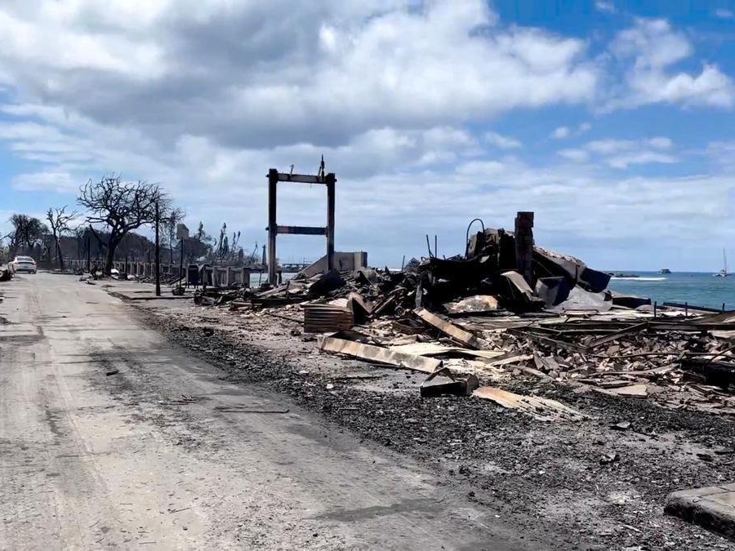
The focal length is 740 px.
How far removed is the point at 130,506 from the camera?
5158 millimetres

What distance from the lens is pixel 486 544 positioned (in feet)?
14.7

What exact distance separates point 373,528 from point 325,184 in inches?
1092

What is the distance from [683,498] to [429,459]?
2231 millimetres

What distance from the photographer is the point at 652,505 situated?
206 inches

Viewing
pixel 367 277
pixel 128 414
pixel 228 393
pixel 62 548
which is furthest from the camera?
pixel 367 277

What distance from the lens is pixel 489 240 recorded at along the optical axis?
23.1m

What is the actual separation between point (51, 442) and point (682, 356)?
936 cm

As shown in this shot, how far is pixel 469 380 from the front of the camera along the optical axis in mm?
9884

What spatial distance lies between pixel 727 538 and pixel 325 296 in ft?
75.1

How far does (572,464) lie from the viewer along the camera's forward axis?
20.8 ft

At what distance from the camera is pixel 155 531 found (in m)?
4.70

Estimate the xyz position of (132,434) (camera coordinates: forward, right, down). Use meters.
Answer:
(7.35, -2.28, 1.55)

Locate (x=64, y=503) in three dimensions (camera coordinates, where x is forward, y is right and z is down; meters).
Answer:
(5.24, -2.08, 1.58)

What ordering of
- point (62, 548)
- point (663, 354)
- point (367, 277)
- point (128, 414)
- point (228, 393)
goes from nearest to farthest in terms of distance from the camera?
point (62, 548), point (128, 414), point (228, 393), point (663, 354), point (367, 277)

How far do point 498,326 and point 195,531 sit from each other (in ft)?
42.0

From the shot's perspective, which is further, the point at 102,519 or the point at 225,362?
the point at 225,362

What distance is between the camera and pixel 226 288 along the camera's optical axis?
38484mm

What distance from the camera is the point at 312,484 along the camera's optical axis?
18.8ft

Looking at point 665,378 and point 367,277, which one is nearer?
point 665,378

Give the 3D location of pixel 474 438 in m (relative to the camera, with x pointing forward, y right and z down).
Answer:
(7.30, 1.07, 1.63)

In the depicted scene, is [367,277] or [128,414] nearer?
[128,414]

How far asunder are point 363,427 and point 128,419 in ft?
8.23
